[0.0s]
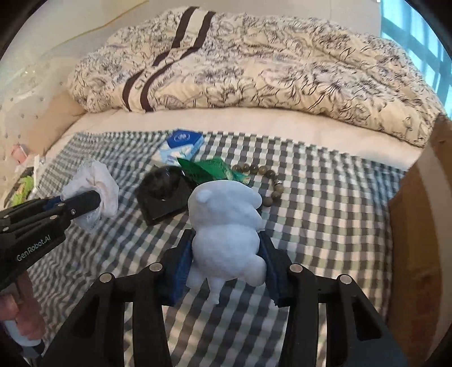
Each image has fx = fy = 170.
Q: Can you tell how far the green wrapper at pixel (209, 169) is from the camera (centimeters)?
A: Close to 17.0 cm.
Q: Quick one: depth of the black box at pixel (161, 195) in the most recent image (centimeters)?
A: It's about 17.8 cm away.
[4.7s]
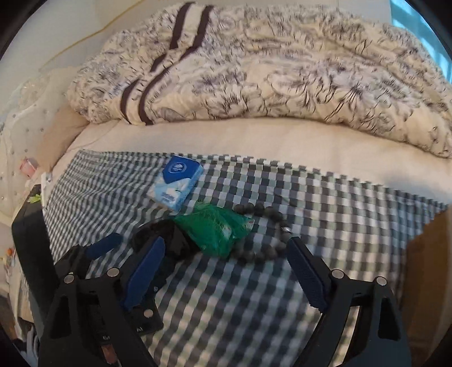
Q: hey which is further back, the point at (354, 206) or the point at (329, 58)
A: The point at (329, 58) lies farther out.
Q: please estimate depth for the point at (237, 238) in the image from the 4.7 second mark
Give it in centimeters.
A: The depth is 16.3 cm.
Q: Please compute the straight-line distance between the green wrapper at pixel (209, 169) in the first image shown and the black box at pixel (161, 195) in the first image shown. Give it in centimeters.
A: I get 5.8 cm.
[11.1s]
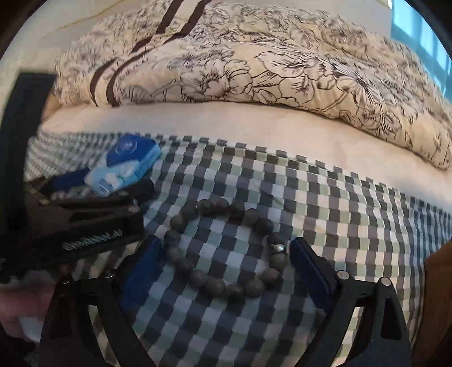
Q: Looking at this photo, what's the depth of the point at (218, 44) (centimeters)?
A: 34.9 cm, roughly.
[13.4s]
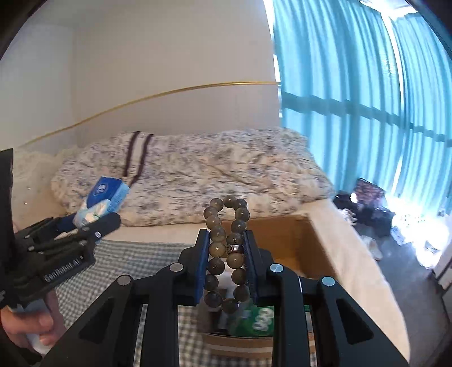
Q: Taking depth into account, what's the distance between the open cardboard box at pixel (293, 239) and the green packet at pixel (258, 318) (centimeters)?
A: That's roughly 24.1 cm.
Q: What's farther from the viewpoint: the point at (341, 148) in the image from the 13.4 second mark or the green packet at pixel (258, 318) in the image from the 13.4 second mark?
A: the point at (341, 148) in the image from the 13.4 second mark
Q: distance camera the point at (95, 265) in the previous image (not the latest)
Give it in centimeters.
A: 9.9 cm, roughly.
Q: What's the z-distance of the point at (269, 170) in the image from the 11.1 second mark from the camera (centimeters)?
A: The point at (269, 170) in the image from the 11.1 second mark sits about 14.1 cm away.
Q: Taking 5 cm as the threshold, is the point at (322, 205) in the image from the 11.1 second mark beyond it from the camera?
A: yes
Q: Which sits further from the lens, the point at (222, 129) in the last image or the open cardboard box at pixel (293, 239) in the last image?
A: The farther one is the point at (222, 129) in the last image.
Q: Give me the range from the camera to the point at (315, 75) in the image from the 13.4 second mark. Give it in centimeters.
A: The camera is 107.3 cm from the point at (315, 75) in the image from the 13.4 second mark.
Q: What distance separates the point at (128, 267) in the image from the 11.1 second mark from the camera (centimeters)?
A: Depth: 6.8 cm.
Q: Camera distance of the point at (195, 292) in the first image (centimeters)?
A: Estimated at 14.1 cm.
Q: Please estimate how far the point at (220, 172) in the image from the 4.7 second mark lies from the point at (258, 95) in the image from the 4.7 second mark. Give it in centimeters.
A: I'd say 14.6 cm.
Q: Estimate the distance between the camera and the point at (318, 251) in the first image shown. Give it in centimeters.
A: The point at (318, 251) in the first image shown sits about 15.2 cm away.
